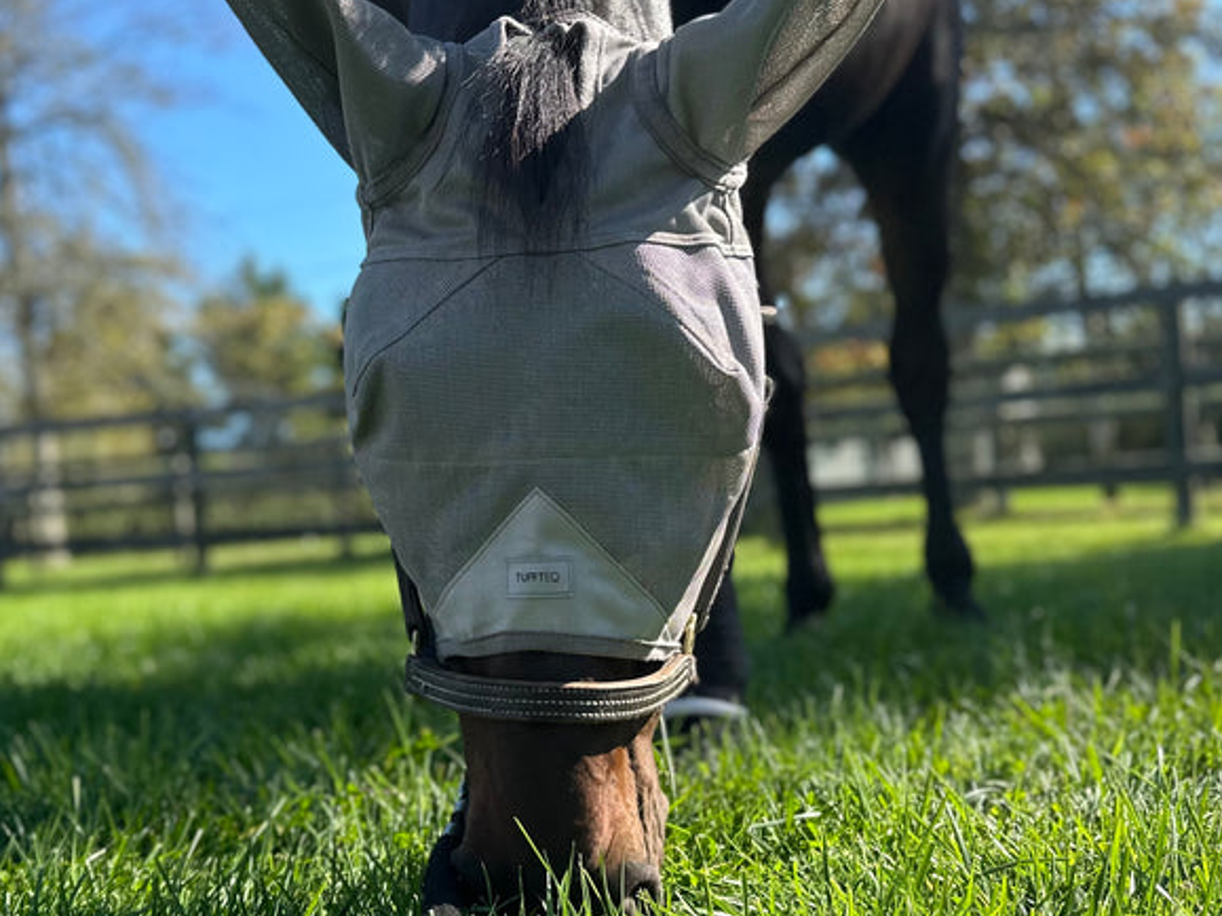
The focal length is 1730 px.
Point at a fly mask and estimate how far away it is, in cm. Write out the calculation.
Pixel: (564, 315)
Opposite edges: (539, 718), (577, 17)
Apparent span = √((577 - 539)² + (718 - 17)²) = 702 px
Real span ≈ 41.2 cm
Distance = focal length × real span / apparent span = 1730 × 41.2 / 702 = 101.5 cm
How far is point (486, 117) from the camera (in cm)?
104.3
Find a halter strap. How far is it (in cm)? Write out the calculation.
Pixel: (551, 693)
Opposite edges: (408, 691), (689, 687)
Apparent span = √((689 - 408)² + (691 - 687)²) = 281 px
Real span ≈ 16.3 cm
Distance = focal length × real span / apparent span = 1730 × 16.3 / 281 = 100.4 cm
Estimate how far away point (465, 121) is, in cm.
104.8
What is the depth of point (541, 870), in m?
1.07
